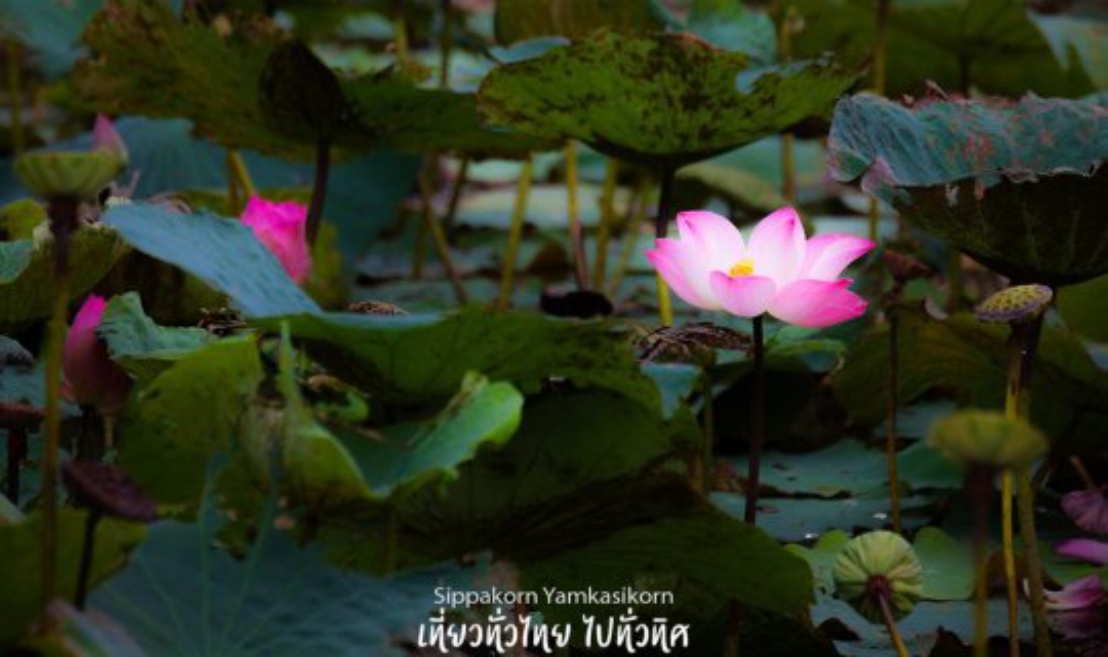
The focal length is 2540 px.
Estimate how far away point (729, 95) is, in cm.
302.4
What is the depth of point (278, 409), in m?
2.127
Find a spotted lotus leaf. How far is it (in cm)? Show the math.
Pixel: (655, 97)
Edges: (479, 93), (836, 97)
Apparent size = √((836 − 479)² + (97 − 93)²) = 357 px
Actual size ≈ 42.8 cm
Depth = focal length × actual size ÷ apparent size = 2540 × 42.8 ÷ 357 = 304.5 cm
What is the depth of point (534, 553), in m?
2.399
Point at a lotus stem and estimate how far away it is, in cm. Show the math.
Pixel: (52, 391)
Edges: (44, 616), (64, 198)
Apparent size = √((64 − 44)² + (616 − 198)²) = 418 px
Actual size ≈ 32.9 cm
Depth = focal length × actual size ÷ apparent size = 2540 × 32.9 ÷ 418 = 199.9 cm
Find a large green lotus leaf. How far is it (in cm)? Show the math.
Pixel: (464, 350)
Edges: (255, 321), (637, 366)
Apparent size = √((637 − 255)² + (366 − 321)²) = 385 px
Actual size ≈ 34.6 cm
Depth = focal length × actual size ÷ apparent size = 2540 × 34.6 ÷ 385 = 228.3 cm
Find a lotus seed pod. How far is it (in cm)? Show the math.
Pixel: (987, 440)
Edges: (932, 432), (1047, 446)
Apparent size = √((1047 − 932)² + (446 − 432)²) = 116 px
Actual size ≈ 8.5 cm
Depth = focal length × actual size ÷ apparent size = 2540 × 8.5 ÷ 116 = 186.1 cm
